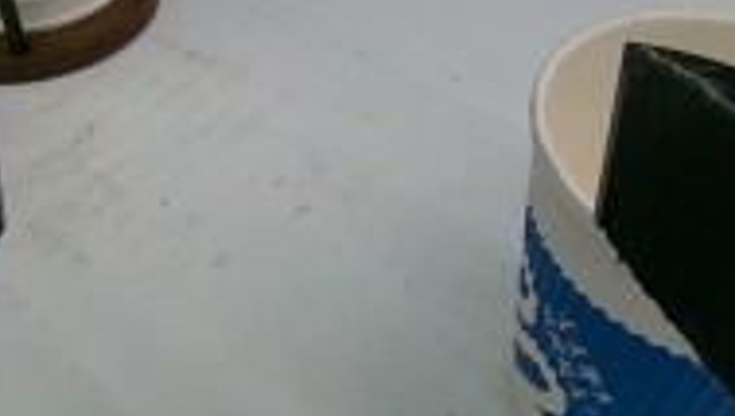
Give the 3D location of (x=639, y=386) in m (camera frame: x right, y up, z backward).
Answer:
(0.050, -0.033, -0.172)

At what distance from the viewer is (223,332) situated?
0.774ft

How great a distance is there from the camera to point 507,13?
35.2 cm

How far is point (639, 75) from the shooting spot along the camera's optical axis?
0.11m

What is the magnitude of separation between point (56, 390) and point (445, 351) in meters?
0.10

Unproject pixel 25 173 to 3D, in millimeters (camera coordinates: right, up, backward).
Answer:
(-116, 11, -275)

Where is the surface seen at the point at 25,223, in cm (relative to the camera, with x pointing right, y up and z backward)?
(-10.9, -0.5, -25.9)

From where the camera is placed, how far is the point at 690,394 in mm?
167

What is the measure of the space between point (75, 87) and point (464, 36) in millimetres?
153

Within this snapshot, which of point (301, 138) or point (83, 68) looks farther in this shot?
point (83, 68)

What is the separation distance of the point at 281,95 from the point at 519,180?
0.09 m

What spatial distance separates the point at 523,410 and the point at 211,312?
0.09m

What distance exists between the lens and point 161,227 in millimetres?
262

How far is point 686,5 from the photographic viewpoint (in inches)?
14.20

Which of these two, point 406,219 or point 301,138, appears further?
point 301,138

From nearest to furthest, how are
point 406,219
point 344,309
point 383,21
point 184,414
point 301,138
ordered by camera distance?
point 184,414, point 344,309, point 406,219, point 301,138, point 383,21

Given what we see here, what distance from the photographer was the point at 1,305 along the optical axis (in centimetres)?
23.7

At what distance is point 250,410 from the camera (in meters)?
0.22

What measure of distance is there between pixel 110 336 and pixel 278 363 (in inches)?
1.88

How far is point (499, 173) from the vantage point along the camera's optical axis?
0.29m

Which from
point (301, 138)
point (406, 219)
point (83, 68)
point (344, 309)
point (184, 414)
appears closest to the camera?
point (184, 414)

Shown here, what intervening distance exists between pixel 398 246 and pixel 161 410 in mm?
86

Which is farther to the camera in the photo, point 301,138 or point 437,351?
point 301,138
